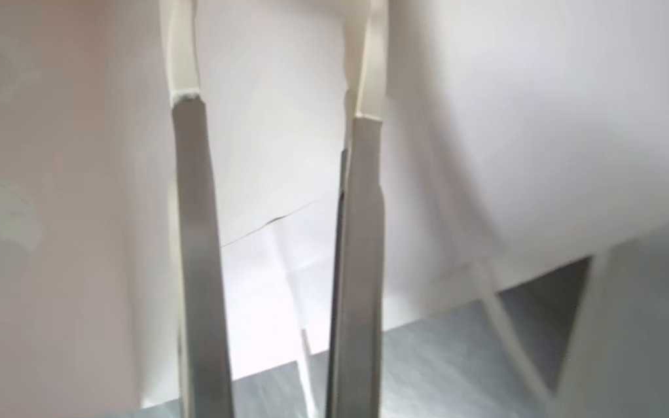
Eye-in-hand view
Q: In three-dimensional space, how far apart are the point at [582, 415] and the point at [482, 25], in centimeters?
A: Just about 9.9 cm.
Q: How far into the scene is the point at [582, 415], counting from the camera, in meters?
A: The point at [582, 415] sits about 0.126 m away.
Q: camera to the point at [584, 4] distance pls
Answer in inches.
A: 4.2 in or so.
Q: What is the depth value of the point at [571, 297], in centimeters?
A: Roughly 13.0 cm.
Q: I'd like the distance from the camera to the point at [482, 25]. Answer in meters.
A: 0.116 m or so.
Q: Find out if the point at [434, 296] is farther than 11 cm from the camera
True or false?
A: true
